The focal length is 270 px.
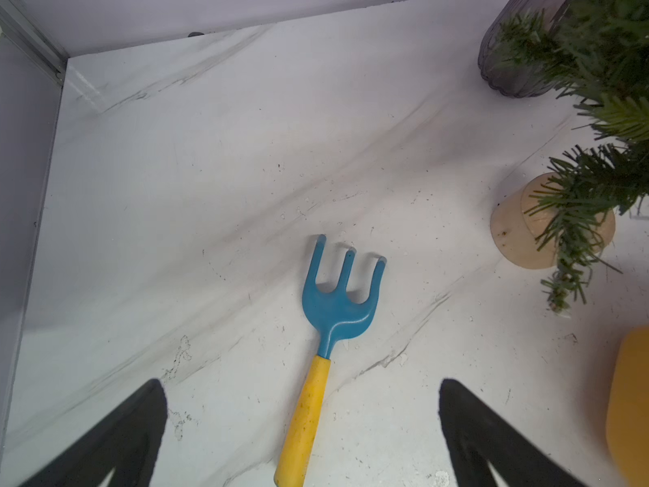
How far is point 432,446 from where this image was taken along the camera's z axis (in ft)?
0.820

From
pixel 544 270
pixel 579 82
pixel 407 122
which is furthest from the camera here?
pixel 407 122

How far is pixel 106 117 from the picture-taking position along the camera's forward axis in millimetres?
345

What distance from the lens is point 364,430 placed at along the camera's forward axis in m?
0.253

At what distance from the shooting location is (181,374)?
0.870 feet

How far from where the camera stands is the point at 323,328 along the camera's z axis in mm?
259

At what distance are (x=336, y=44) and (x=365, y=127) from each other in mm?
130

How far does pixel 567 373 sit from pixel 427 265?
0.483 ft

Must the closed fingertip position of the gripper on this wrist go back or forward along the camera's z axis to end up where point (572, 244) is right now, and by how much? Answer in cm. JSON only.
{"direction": "forward", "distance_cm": 3.4}

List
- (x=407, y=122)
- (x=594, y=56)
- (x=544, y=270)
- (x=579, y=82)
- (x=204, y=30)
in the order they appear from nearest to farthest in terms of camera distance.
(x=594, y=56) < (x=579, y=82) < (x=544, y=270) < (x=407, y=122) < (x=204, y=30)

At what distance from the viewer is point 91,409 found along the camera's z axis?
0.257m

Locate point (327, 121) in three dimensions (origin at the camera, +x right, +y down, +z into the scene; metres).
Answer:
(0.002, -0.142, 0.338)

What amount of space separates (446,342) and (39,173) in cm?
52.4

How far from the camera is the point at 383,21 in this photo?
0.379 metres

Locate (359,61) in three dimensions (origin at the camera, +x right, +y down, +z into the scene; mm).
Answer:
(45, -225, 362)

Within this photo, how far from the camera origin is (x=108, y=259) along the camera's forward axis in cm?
29.6

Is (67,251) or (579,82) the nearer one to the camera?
(579,82)

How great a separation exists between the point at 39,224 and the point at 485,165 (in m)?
0.533

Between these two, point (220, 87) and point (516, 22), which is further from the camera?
point (220, 87)

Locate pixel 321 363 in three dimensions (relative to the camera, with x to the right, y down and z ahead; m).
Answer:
(-0.004, 0.102, 0.250)

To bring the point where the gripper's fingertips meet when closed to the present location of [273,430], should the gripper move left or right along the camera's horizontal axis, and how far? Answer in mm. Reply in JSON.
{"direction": "left", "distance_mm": 42}

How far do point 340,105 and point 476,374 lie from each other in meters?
0.312

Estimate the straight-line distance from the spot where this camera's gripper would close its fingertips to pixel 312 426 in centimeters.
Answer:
17.2

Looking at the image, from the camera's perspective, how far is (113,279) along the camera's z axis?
0.290 m

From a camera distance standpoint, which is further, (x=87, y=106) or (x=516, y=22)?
(x=87, y=106)

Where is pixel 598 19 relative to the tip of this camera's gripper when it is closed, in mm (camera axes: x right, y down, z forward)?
(114, -132, 19)

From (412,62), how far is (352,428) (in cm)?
40.2
